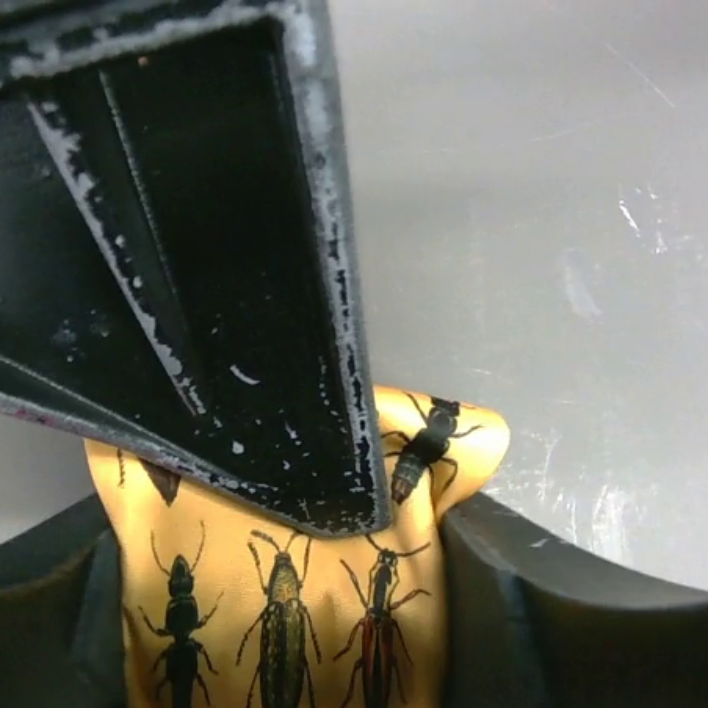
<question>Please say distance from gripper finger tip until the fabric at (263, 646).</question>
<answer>About 5.8 cm.</answer>
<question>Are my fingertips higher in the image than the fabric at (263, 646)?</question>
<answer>Yes.</answer>
